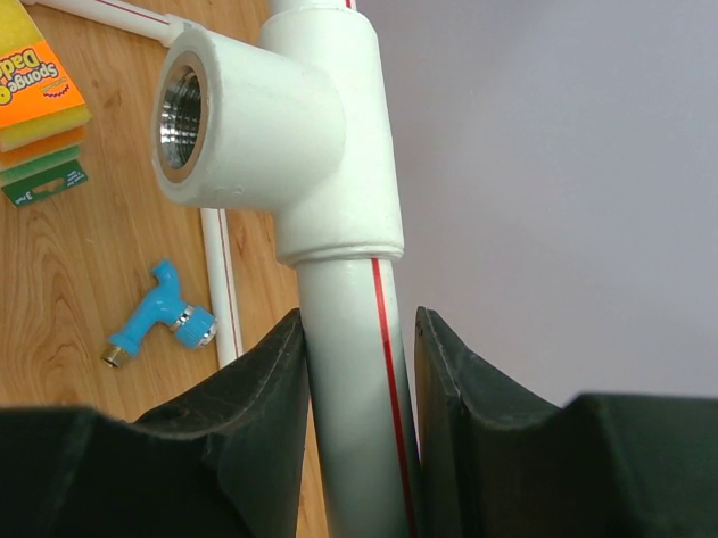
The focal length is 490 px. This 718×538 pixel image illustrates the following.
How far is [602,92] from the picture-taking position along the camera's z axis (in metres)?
0.446

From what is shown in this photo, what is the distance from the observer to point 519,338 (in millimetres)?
542

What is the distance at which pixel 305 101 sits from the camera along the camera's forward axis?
0.107 m

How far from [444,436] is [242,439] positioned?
35mm

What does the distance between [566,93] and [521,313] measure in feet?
0.754

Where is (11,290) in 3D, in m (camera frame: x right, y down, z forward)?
(-0.281, 0.018, 0.394)

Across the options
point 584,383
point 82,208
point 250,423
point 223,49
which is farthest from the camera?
point 584,383

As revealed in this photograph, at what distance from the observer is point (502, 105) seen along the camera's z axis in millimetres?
508

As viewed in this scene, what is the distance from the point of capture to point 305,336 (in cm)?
12.2

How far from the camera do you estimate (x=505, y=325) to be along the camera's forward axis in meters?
0.550

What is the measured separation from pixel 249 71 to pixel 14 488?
0.283ft

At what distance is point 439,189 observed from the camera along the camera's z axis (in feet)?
1.887

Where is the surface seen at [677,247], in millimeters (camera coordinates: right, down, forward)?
(284, -19, 430)

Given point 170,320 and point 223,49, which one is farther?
point 170,320

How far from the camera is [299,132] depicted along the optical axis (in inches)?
4.15

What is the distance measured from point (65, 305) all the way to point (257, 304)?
0.199 metres

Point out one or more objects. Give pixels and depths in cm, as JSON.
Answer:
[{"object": "empty tee socket", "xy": [224, 125], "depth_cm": 9.4}]

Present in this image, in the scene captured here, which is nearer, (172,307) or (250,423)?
(250,423)
